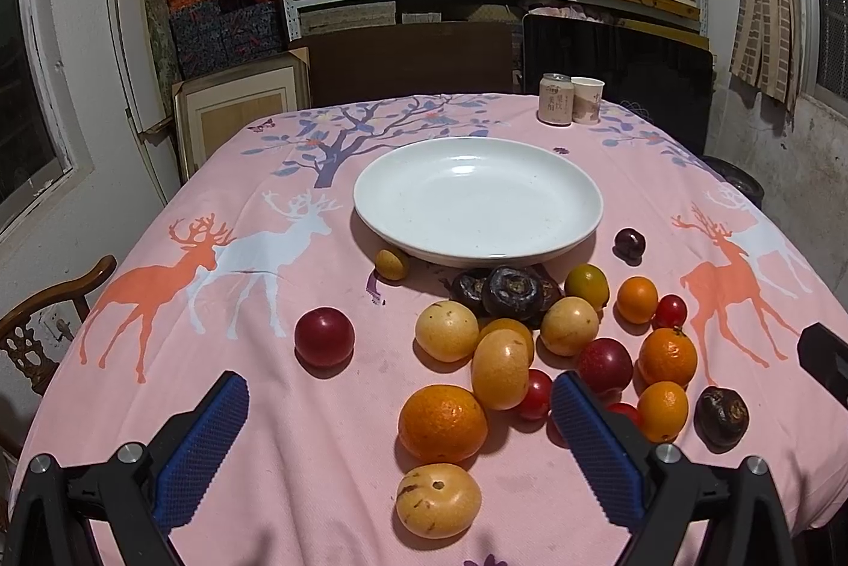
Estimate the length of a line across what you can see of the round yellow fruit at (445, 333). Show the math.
Physical size ≈ 4.0 cm
Edge pixels: (436, 359), (458, 303)
Size in pixels = √((458 - 436)² + (359 - 303)²) = 60 px
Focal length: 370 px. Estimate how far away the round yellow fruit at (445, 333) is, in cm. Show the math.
Depth = focal length · physical size / size in pixels = 370 · 4.0 / 60 = 24.7 cm
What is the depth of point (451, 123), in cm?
61.2
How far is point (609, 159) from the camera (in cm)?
48.0
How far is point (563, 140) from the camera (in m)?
0.539
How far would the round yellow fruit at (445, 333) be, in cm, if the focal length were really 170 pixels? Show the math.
Depth = focal length · physical size / size in pixels = 170 · 4.0 / 60 = 11.3 cm
